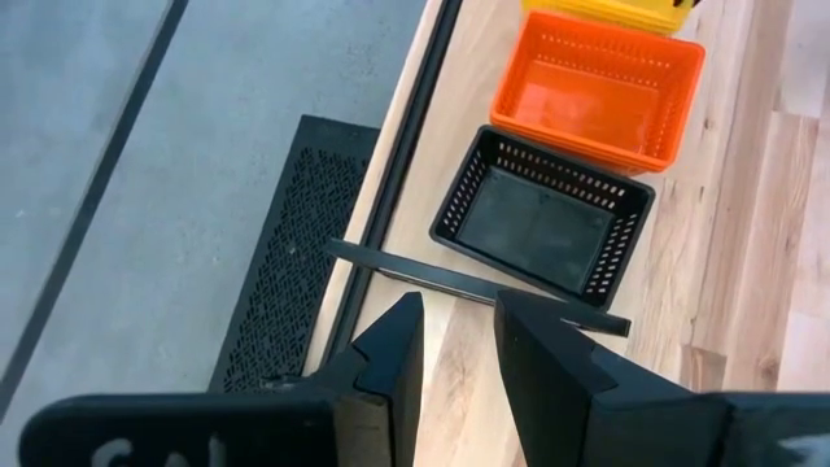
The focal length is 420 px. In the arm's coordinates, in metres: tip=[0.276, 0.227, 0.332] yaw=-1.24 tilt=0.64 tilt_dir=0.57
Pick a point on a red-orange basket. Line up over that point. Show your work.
Red-orange basket: at (598, 84)
Going straight down, the gripper lands at: (487, 344)
Offset right in the picture ≈ 0.122 m
Offset up in the picture ≈ 0.248 m
Picture right, in the arm's axes = (cos(yaw), sin(yaw)) = (cos(-1.24), sin(-1.24)) = (0.325, -0.946)
Picture up, in the arm's axes = (-sin(yaw), cos(yaw)) = (0.946, 0.325)
Move = offset right × picture right + offset up × picture up = 0.122 × (0.325, -0.946) + 0.248 × (0.946, 0.325) = (0.274, -0.035) m
New position = tip + move = (0.276, 0.227) + (0.274, -0.035) = (0.550, 0.192) m
Length of the move = √(0.274² + (-0.035)²) = 0.276 m
Lined up already (within 0.02 m)? 0.276 ≥ 0.02, so no
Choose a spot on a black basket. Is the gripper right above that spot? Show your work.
Black basket: at (523, 188)
Going straight down, the gripper lands at: (487, 344)
Offset right in the picture ≈ 0.042 m
Offset up in the picture ≈ 0.146 m
Picture right, in the arm's axes = (cos(yaw), sin(yaw)) = (cos(-1.24), sin(-1.24)) = (0.325, -0.946)
Picture up, in the arm's axes = (-sin(yaw), cos(yaw)) = (0.946, 0.325)
Move = offset right × picture right + offset up × picture up = 0.042 × (0.325, -0.946) + 0.146 × (0.946, 0.325) = (0.152, 0.008) m
New position = tip + move = (0.276, 0.227) + (0.152, 0.008) = (0.428, 0.235) m
Length of the move = √(0.152² + 0.008²) = 0.152 m
Lined up (within 0.02 m)? 0.152 ≥ 0.02, so no
